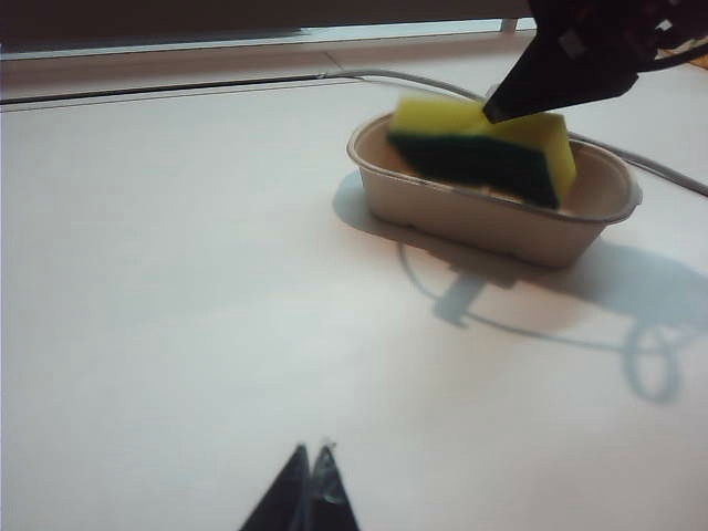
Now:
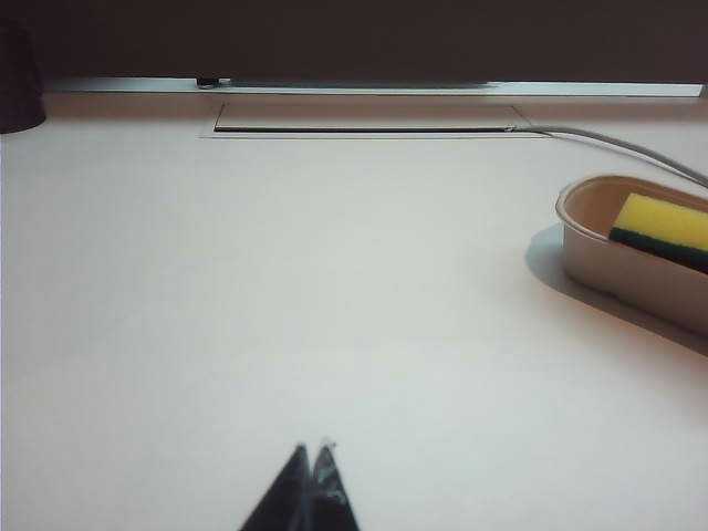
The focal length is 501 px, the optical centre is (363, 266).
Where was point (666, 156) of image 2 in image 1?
[466, 90]
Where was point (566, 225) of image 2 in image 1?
[358, 165]
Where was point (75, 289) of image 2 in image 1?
out of view
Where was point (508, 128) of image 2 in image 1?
[320, 75]
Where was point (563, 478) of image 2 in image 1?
[360, 409]
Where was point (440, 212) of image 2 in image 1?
[248, 169]
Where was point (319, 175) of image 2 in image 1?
[110, 143]
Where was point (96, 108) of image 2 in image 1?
out of view
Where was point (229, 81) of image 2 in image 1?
[1, 49]
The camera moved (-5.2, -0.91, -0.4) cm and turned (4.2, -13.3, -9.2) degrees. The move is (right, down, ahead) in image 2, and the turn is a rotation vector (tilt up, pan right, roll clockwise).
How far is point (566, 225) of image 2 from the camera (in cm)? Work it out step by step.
In image 1: (358, 165)
Lens distortion: small
Corrected for the turn = (358, 165) rotated by (-4.2, 13.3, 9.2) degrees = (489, 210)
Disparity in x = 489 - 566 = -77 px
Pixels from centre = 489 - 363 = 126 px
Depth = (focal length * move right - pixels from centre * move ahead) / disparity = (501 * (-5.2) - 126 * (-0.4)) / (-77) = (-2605.2 - (-50.4)) / (-77) = -2554.8 / (-77) = 33.2 cm
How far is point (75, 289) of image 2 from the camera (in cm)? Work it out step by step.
In image 1: out of view, so can't triangulate
Depth by eye ~ 33.4 cm
